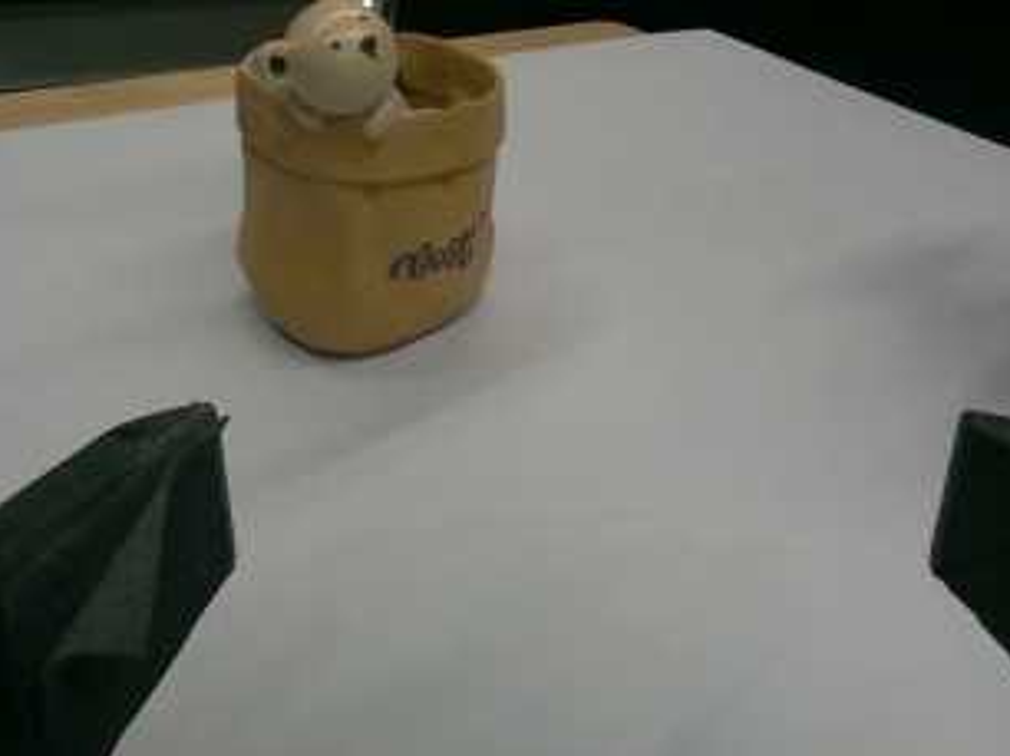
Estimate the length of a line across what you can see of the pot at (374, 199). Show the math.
True size ≈ 7.3 cm
Opposite edges: (245, 178), (493, 178)
Apparent size = 493 - 245 = 248 px
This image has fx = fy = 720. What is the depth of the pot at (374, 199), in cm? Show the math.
Depth = focal length * true size / apparent size = 720 * 7.3 / 248 = 21.2 cm
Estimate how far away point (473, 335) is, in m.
0.248
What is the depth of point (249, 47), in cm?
158.0
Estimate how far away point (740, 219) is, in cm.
34.0
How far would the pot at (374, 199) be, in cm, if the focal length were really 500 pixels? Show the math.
Depth = focal length * true size / apparent size = 500 * 7.3 / 248 = 14.7 cm
